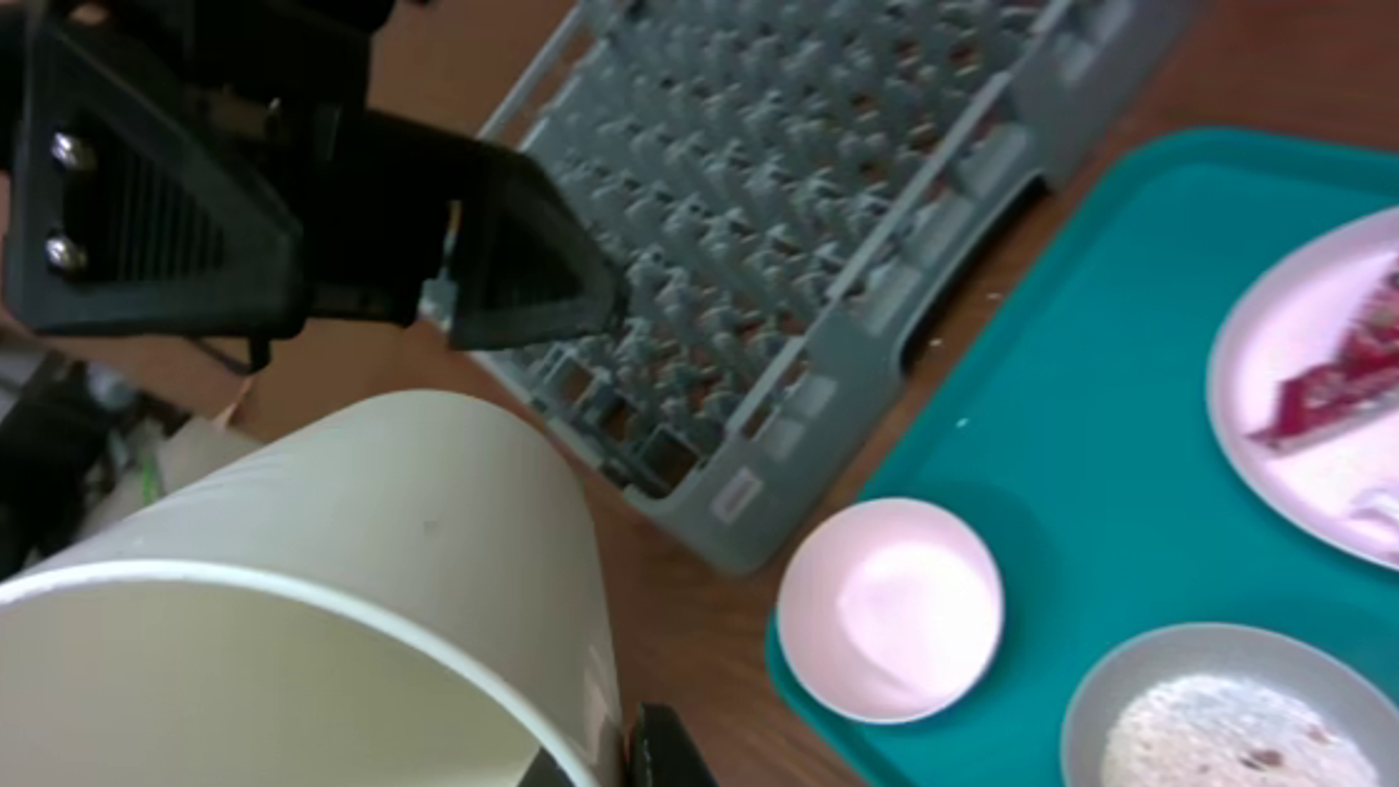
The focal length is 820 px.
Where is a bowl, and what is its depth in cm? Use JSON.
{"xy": [888, 617], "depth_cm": 45.1}
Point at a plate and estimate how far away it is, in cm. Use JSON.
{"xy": [1302, 302], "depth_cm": 39.6}
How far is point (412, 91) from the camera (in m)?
0.826
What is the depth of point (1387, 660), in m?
0.339
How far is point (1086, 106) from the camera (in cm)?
49.8
